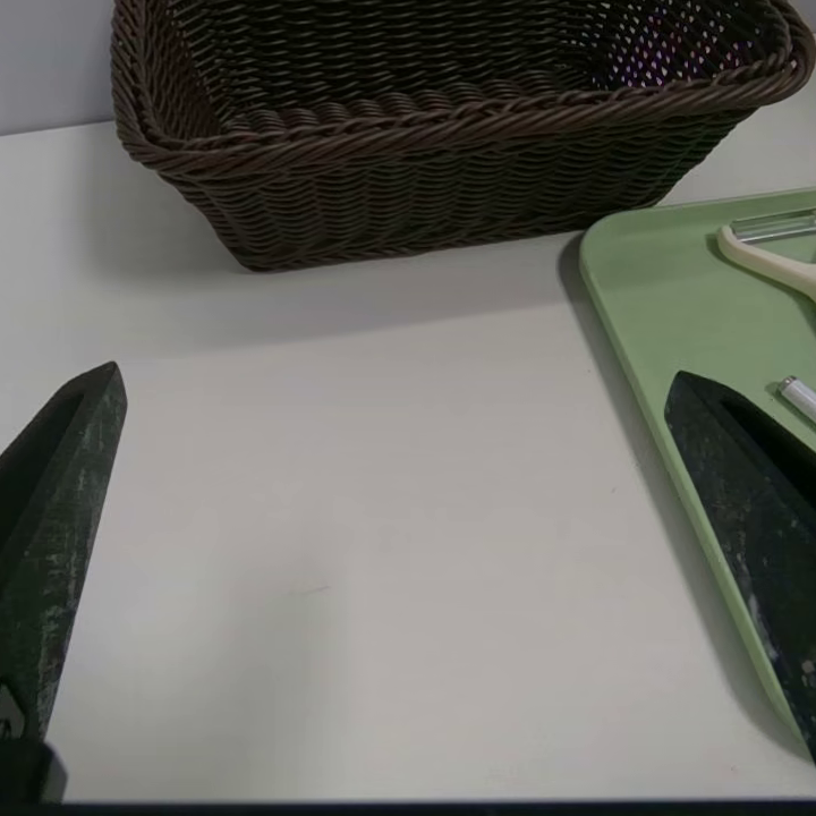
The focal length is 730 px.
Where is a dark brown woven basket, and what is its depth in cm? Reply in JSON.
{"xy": [365, 128], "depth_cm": 28.9}
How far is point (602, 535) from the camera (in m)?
0.288
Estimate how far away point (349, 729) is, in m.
0.252
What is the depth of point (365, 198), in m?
0.335
